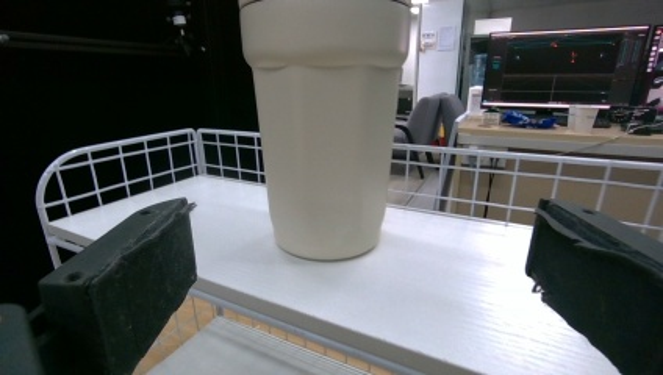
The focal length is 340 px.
What's the length of the vector from pixel (327, 171) to pixel (333, 328) in inches? No need to be exact.
Around 3 inches.
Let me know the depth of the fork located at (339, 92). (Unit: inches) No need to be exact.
No fork in view, so I can't say.
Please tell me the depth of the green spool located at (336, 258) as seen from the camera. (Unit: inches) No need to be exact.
This photo doesn't show any green spool.
Where in the image do you see a white shelf, and how far from the camera (in inches)?
(469, 300), 6 inches
What is the depth value of the monitor located at (566, 66) in inches? No need to be exact.
About 61 inches.
I want to know how far the cup located at (326, 133) is from pixel (335, 292). (Unit: inches) No need to be exact.
Around 3 inches.
